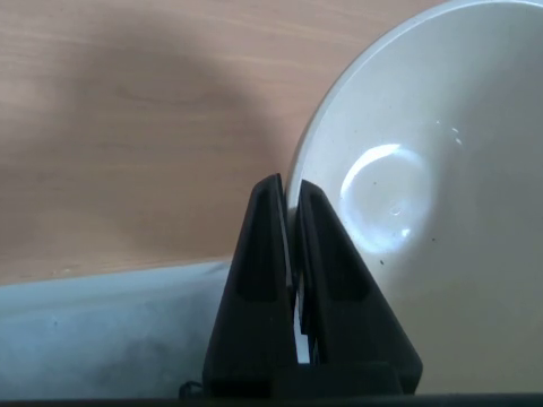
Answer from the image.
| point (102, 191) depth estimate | 198 mm |
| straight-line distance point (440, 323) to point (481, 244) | 39 mm |
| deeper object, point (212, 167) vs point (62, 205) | point (212, 167) |
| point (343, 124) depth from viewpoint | 136 mm |
